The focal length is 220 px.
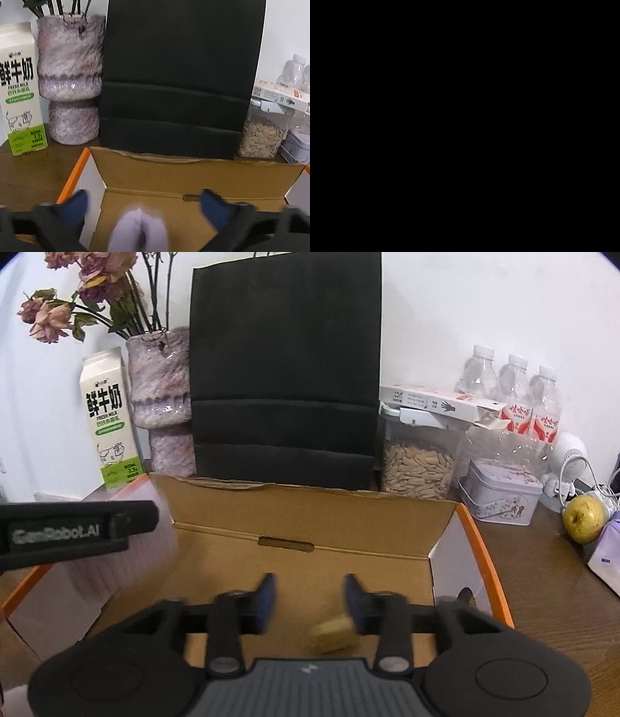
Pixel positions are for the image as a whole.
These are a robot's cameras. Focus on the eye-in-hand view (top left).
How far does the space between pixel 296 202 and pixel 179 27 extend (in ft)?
1.068

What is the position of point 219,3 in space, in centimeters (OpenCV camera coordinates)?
(10.0, -19.0, 29.8)

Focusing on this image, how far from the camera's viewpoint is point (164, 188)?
0.298m

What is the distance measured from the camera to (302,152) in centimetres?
38.1

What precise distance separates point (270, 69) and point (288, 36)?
0.094 meters

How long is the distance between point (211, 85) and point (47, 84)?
27.0 centimetres

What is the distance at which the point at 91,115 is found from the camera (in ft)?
1.325

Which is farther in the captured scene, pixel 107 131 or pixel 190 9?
pixel 107 131

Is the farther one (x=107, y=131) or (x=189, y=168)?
(x=107, y=131)

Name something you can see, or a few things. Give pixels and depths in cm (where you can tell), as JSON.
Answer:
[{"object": "milk carton", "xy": [19, 89], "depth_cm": 31.1}, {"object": "folded lilac towel", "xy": [140, 234]}, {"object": "mottled purple vase", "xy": [72, 83], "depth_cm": 34.0}, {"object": "tall black paper bag", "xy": [182, 71], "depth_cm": 34.7}]

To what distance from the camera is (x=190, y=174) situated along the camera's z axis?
287mm

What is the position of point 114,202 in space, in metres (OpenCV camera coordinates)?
(-0.053, 0.101, 0.279)

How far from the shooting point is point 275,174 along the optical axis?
28.7 cm

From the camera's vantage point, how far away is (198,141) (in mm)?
391

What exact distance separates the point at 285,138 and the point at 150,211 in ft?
1.141

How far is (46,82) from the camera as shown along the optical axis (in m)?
0.337

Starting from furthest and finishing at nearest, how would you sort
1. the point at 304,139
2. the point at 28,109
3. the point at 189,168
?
the point at 304,139 → the point at 28,109 → the point at 189,168

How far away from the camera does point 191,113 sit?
37.3 centimetres
